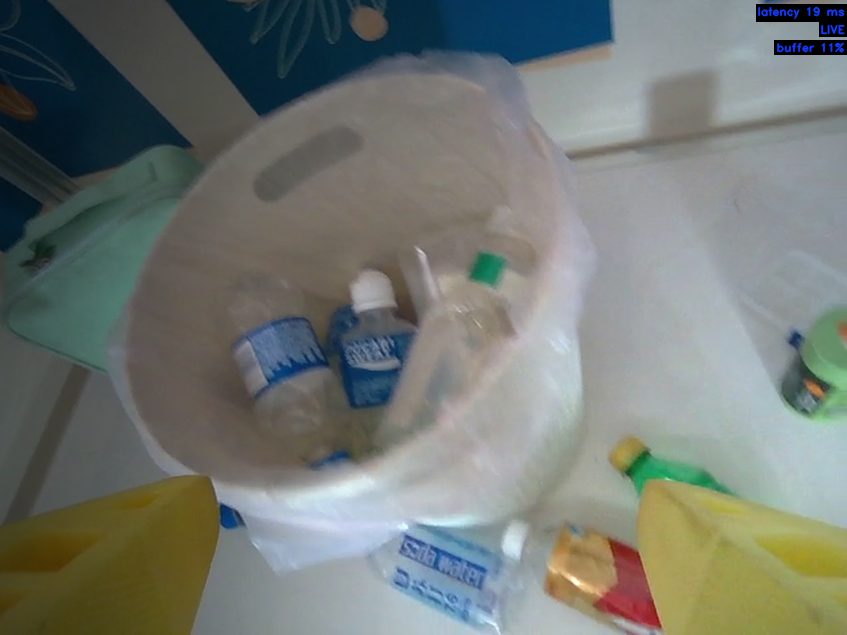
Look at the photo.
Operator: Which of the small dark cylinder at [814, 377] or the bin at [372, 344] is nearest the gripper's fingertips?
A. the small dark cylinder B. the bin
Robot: B. the bin
